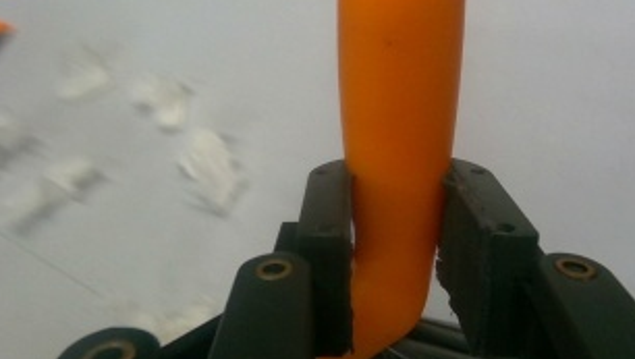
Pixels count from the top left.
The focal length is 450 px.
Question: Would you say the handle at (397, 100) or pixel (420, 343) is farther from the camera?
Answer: pixel (420, 343)

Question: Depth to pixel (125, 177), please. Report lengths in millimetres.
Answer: 284 millimetres

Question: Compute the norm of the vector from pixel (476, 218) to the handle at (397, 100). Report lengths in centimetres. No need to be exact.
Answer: 3 centimetres

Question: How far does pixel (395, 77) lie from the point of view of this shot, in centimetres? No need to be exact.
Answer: 8 centimetres

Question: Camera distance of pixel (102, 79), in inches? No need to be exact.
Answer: 13 inches

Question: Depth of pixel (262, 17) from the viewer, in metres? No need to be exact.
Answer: 0.30 metres

